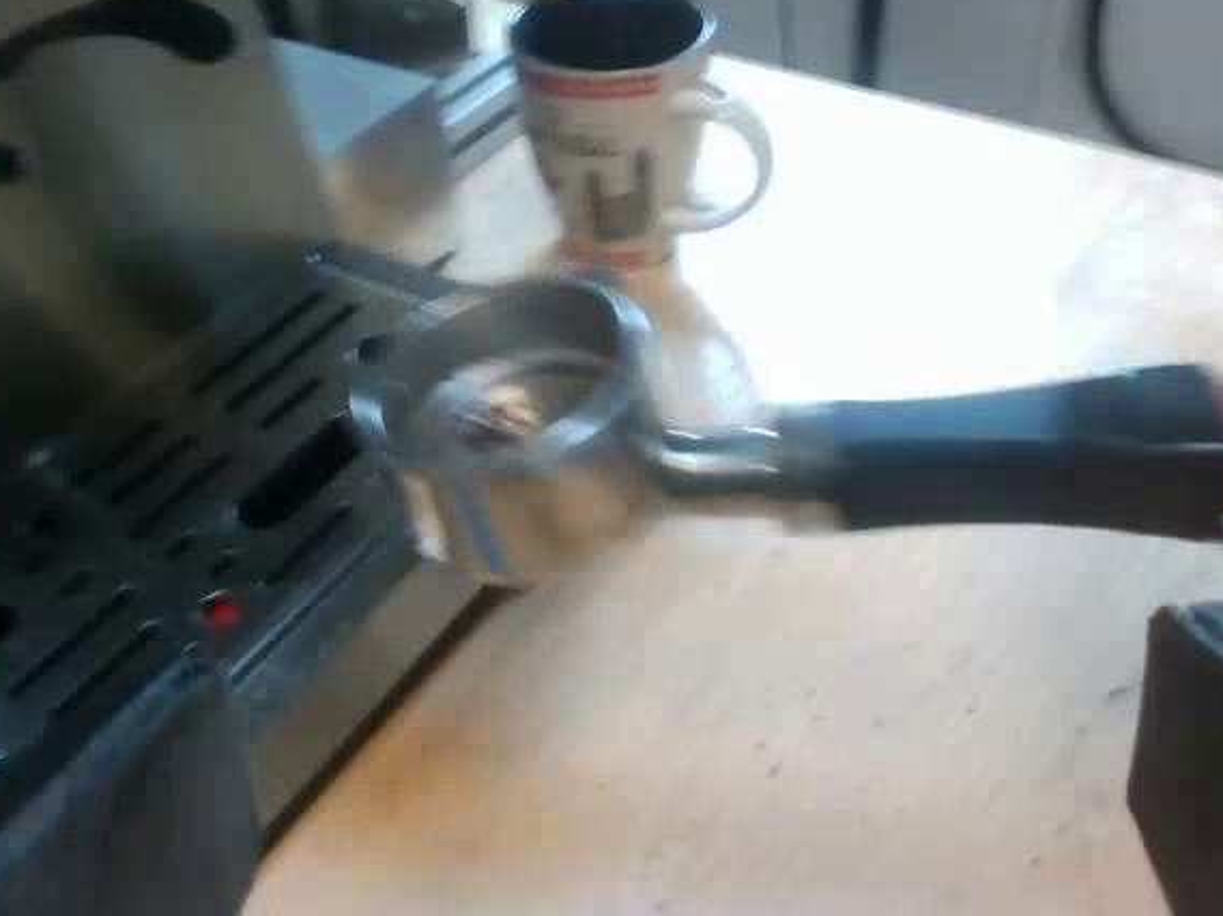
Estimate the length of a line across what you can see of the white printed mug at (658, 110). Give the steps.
Real size ≈ 7.9 cm
Edge pixels: (533, 147), (727, 91)
Apparent size = √((727 - 533)² + (147 - 91)²) = 202 px
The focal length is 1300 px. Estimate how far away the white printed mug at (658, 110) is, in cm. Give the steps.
Depth = focal length · real size / apparent size = 1300 · 7.9 / 202 = 50.8 cm
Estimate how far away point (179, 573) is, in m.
0.36
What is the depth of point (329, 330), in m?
0.44
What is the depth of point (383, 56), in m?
0.68
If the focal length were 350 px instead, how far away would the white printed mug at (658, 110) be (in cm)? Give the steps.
Depth = focal length · real size / apparent size = 350 · 7.9 / 202 = 13.7 cm
